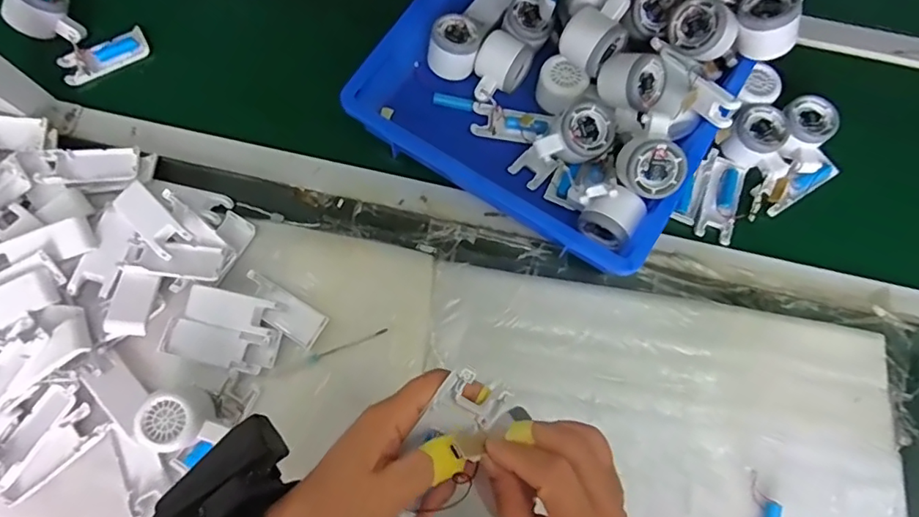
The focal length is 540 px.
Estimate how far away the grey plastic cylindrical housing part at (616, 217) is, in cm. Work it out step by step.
Opposite edges: (627, 189), (594, 240)
Real span ~ 6.6 cm
Span in the image = sqrt((627 - 594)**2 + (240 - 189)**2) = 61 px
Distance from the camera = focal length * real span / span in the image = 540 * 6.6 / 61 = 58.4 cm
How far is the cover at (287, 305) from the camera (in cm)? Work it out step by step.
Opposite edges: (246, 275), (325, 326)
Real span ~ 10.2 cm
Span in the image = sqrt((325 - 246)**2 + (326 - 275)**2) = 94 px
Distance from the camera = focal length * real span / span in the image = 540 * 10.2 / 94 = 58.6 cm
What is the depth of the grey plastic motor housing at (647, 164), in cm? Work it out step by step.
Opposite edges: (615, 168), (688, 168)
Real span ~ 7.5 cm
Span in the image = 688 - 615 = 73 px
Distance from the camera = focal length * real span / span in the image = 540 * 7.5 / 73 = 55.5 cm
